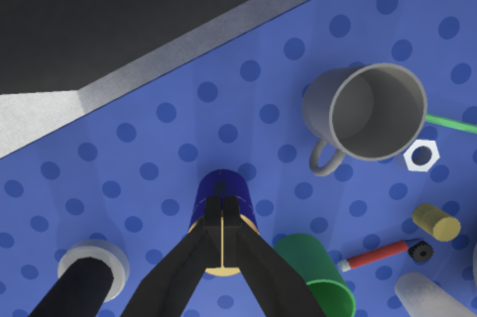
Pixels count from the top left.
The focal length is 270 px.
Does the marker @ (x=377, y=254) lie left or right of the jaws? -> right
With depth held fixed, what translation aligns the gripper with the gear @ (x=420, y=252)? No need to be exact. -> right 11 in, down 6 in
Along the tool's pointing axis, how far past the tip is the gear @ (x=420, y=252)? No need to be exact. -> around 7 in
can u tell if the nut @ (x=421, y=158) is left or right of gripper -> right
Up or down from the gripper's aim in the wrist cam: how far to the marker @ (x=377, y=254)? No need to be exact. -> down 6 in
